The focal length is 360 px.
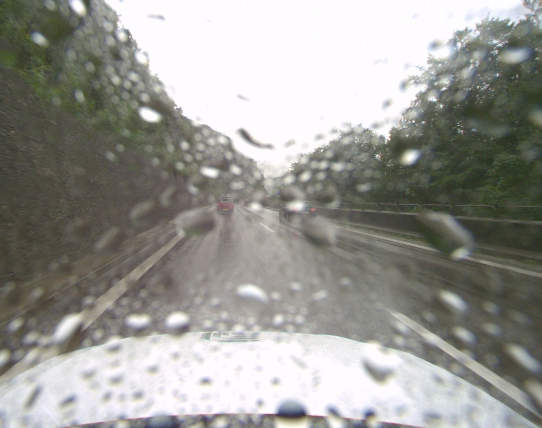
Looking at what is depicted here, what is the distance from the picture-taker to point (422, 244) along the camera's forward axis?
1234cm

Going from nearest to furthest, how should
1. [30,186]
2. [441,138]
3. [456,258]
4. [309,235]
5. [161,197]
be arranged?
[30,186], [456,258], [161,197], [309,235], [441,138]

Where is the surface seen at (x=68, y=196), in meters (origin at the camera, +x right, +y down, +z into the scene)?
(-4.76, -0.41, 7.86)

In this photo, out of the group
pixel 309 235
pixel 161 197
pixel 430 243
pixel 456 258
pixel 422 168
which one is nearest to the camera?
pixel 456 258

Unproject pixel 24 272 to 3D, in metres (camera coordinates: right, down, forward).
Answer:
(-4.02, 0.94, 5.41)

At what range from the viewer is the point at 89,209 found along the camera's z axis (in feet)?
29.3

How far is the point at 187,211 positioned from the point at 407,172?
26.3 m

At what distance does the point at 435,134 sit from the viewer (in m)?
40.5

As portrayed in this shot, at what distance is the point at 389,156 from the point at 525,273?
132ft

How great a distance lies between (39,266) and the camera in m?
5.84

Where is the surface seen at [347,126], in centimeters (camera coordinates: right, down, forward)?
(1332, -1573, 6629)

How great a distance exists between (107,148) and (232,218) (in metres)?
23.0

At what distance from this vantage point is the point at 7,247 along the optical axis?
5120 millimetres

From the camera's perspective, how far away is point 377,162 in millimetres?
57216

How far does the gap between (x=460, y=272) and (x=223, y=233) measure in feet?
92.8

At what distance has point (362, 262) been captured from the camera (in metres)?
8.83

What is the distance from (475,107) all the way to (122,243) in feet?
112

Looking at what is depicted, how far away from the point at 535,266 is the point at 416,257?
2.35 m

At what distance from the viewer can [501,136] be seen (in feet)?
105

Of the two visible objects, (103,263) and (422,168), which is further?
(422,168)

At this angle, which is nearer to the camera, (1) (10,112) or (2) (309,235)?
(1) (10,112)

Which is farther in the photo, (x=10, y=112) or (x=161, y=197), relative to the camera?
(x=161, y=197)

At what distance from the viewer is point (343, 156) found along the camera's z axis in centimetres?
6428
